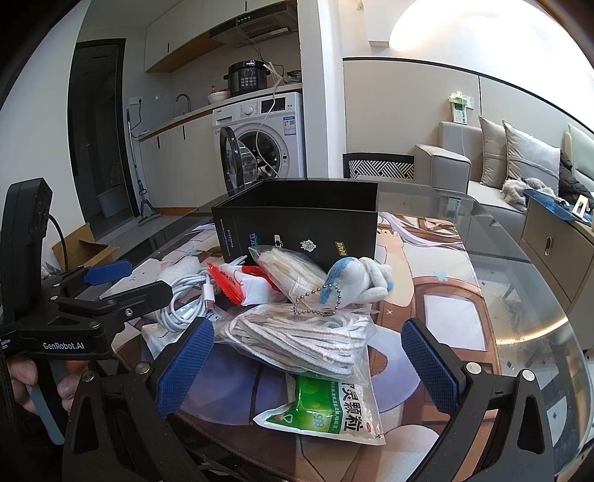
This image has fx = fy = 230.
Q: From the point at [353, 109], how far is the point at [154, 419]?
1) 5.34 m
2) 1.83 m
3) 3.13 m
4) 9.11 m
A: 2
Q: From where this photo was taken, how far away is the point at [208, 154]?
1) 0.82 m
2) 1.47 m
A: 2
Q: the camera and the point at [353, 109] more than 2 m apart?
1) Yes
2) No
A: 2
